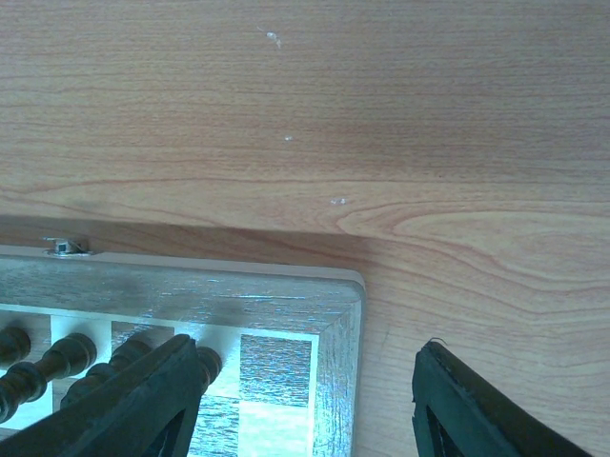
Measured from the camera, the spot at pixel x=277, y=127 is 18 centimetres away.
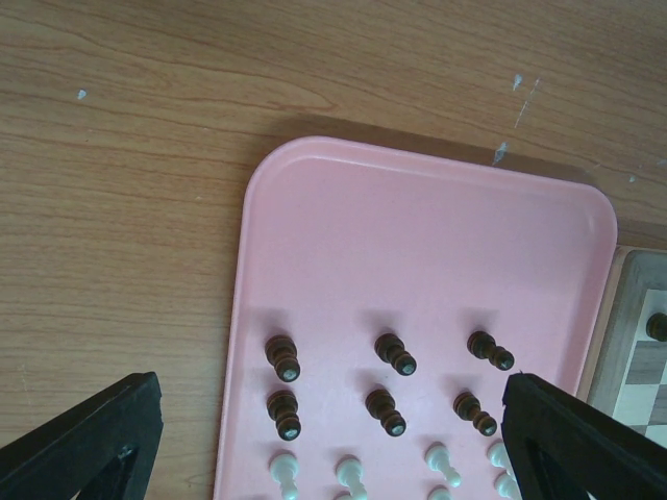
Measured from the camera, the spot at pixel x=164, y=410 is 20 centimetres away.
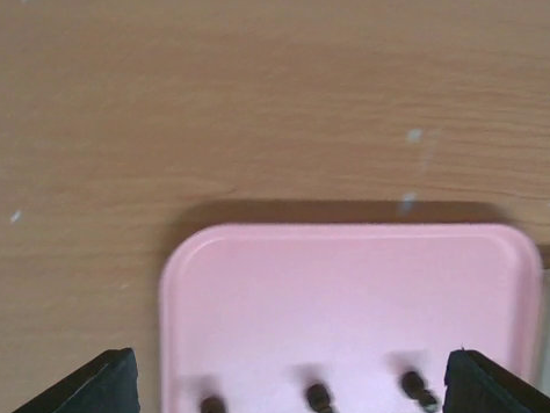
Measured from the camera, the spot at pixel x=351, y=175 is 25 centimetres away.
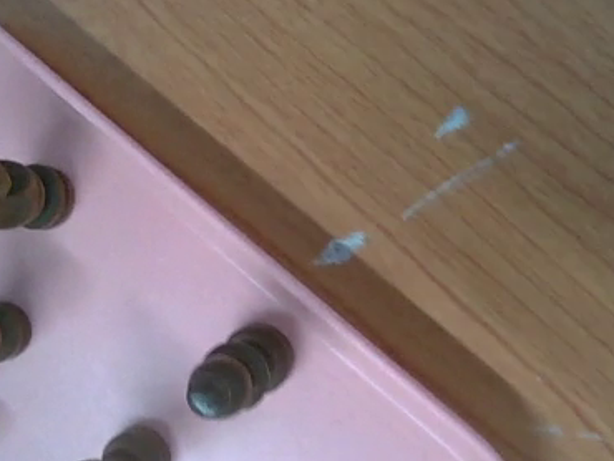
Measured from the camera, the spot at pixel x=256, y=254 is 15 centimetres away.
